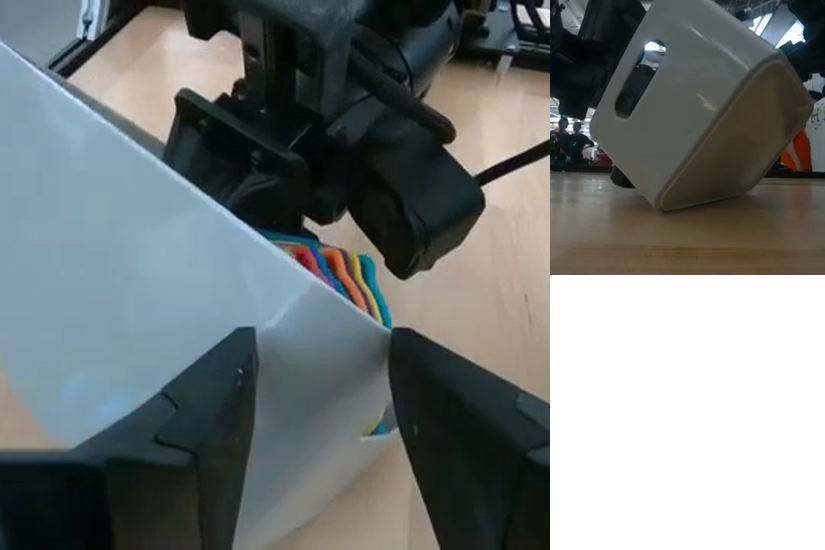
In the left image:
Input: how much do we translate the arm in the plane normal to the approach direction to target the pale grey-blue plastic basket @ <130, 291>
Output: 5.1 centimeters left / 0.4 centimeters up.
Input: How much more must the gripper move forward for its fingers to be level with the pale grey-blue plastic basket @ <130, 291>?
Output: 2.8 centimeters.
